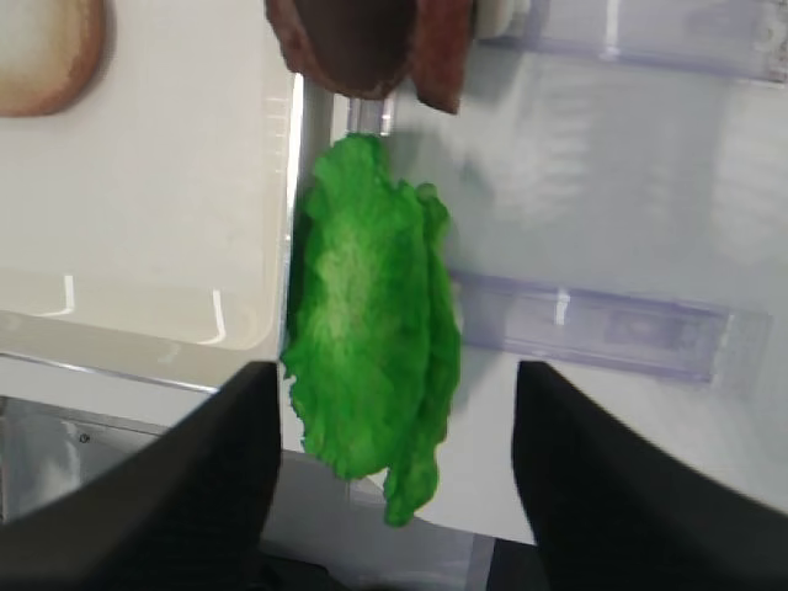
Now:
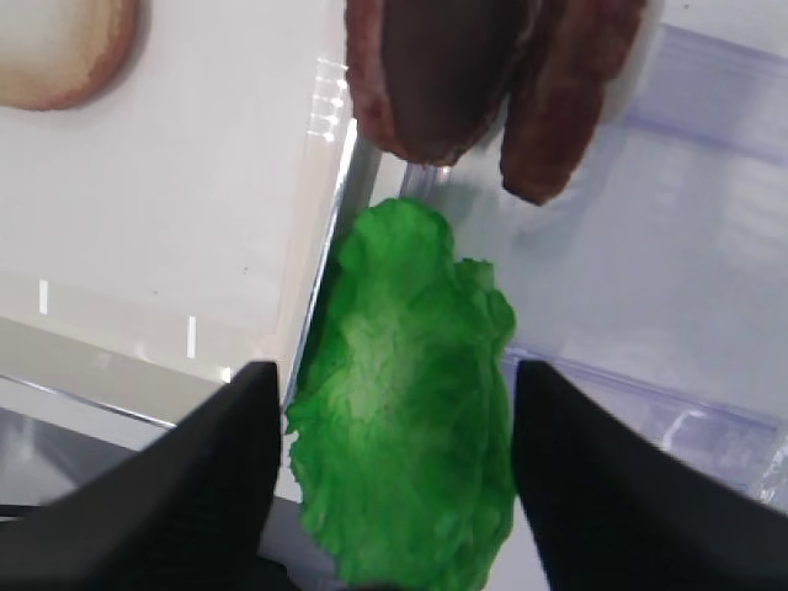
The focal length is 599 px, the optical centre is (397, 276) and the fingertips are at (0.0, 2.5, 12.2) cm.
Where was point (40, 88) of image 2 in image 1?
[28, 94]
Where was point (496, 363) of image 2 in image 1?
[432, 245]
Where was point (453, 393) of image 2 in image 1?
[401, 279]
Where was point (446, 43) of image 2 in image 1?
out of view
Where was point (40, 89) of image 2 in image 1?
[28, 95]
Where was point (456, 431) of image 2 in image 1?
[406, 309]
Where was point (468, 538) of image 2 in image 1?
[425, 393]
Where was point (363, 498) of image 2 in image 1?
[350, 403]
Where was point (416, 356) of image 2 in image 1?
[371, 262]
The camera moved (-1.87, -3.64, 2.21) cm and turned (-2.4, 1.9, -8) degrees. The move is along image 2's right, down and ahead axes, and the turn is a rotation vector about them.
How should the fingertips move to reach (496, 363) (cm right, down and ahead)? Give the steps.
Match in image 1: (432, 245)
Lens distortion: small
Without the rotation = (432, 245) rotated by (2.4, -1.9, 8) degrees = (418, 224)
Shift in y = 224 - 363 = -139 px
Pixels from centre = 224 - 276 = -52 px
Depth = (focal length * move down - pixels from centre * move ahead) / shift = (599 * (-3.64) - (-52) * 2.21) / (-139) = (-2180.36 - (-114.92)) / (-139) = -2065.44 / (-139) = 14.9 cm
Right of the camera = (x - centre x) * depth / focal length = (496 - 397) * 14.9 / 599 = 2.5 cm
Down from the camera = (y - centre y) * depth / focal length = (363 - 276) * 14.9 / 599 = 2.2 cm
Offset = (right, down, depth) - fingertips = (2.5, 2.2, 14.9) - (0.0, 2.5, 12.2) = (2.5, -0.3, 2.7) cm
Would the fingertips close on that exact spot? no
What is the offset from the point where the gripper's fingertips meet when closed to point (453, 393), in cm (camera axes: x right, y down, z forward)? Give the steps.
Match in image 1: (401, 279)
Lens distortion: small
Without the rotation = (401, 279) rotated by (2.4, -1.9, 8) degrees = (382, 253)
Shift in y = 253 - 393 = -140 px
Pixels from centre = 253 - 276 = -23 px
Depth = (focal length * move down - pixels from centre * move ahead) / shift = (599 * (-3.64) - (-23) * 2.21) / (-140) = (-2180.36 - (-50.83)) / (-140) = -2129.53 / (-140) = 15.2 cm
Right of the camera = (x - centre x) * depth / focal length = (453 - 397) * 15.2 / 599 = 1.4 cm
Down from the camera = (y - centre y) * depth / focal length = (393 - 276) * 15.2 / 599 = 3.0 cm
Offset = (right, down, depth) - fingertips = (1.4, 3.0, 15.2) - (0.0, 2.5, 12.2) = (1.4, 0.5, 3.0) cm
Would the fingertips close on that exact spot? no
